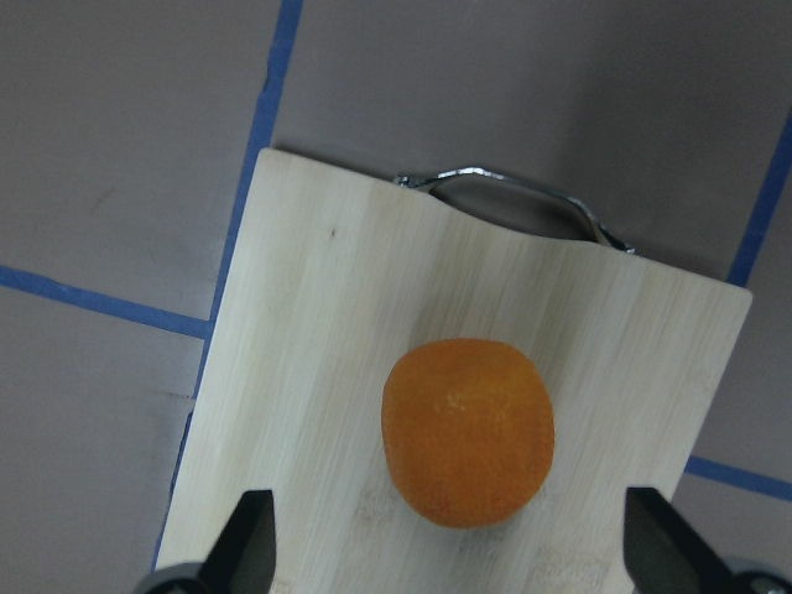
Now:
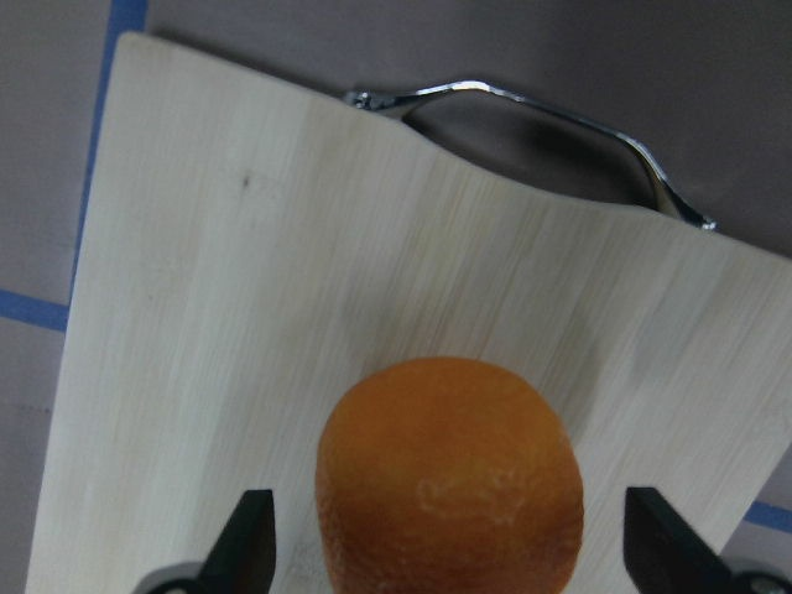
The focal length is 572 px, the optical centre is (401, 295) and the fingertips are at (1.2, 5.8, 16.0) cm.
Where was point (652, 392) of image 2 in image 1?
[607, 366]
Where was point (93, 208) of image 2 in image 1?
[235, 254]
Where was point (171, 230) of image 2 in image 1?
[285, 265]
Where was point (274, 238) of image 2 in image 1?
[350, 267]
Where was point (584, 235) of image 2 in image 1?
[548, 259]
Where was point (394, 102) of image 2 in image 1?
[423, 182]
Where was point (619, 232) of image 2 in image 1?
[570, 256]
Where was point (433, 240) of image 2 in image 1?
[451, 265]
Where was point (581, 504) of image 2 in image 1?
[550, 419]
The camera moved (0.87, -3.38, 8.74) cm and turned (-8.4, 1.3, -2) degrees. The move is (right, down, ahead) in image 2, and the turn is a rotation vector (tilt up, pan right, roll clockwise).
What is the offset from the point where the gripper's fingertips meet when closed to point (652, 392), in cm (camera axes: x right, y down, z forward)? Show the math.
In image 1: (607, 366)
Lens distortion: small
Corrected for the turn = (607, 366) rotated by (8.4, -1.3, 2) degrees = (590, 288)
Parallax in y = 288 - 392 = -104 px
Pixels from centre = 288 - 295 = -7 px
Depth = (focal length * move down - pixels from centre * move ahead) / parallax = (572 * (-3.38) - (-7) * 8.74) / (-104) = (-1933.36 - (-61.18)) / (-104) = -1872.18 / (-104) = 18.0 cm
Right of the camera = (x - centre x) * depth / focal length = (652 - 401) * 18.0 / 572 = 7.9 cm
Down from the camera = (y - centre y) * depth / focal length = (392 - 295) * 18.0 / 572 = 3.1 cm
From the fingertips = (right, down, depth) - fingertips = (7.9, 3.1, 18.0) - (1.2, 5.8, 16.0) = (6.7, -2.7, 2.0) cm
If I closed now, would that point be between the fingertips? no
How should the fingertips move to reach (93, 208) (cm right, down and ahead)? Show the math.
In image 1: (235, 254)
Lens distortion: small
Corrected for the turn = (235, 254) rotated by (8.4, -1.3, 2) degrees = (220, 161)
Parallax in x = 220 - 93 = 127 px
Pixels from centre = 220 - 401 = -181 px
Depth = (focal length * move right - pixels from centre * move ahead) / parallax = (572 * 0.87 - (-181) * 8.74) / 127 = (497.64 - (-1581.94)) / 127 = 2079.58 / 127 = 16.4 cm
Right of the camera = (x - centre x) * depth / focal length = (93 - 401) * 16.4 / 572 = -8.8 cm
Down from the camera = (y - centre y) * depth / focal length = (208 - 295) * 16.4 / 572 = -2.5 cm
From the fingertips = (right, down, depth) - fingertips = (-8.8, -2.5, 16.4) - (1.2, 5.8, 16.0) = (-10.0, -8.3, 0.4) cm
If I closed now, would that point be between the fingertips? no
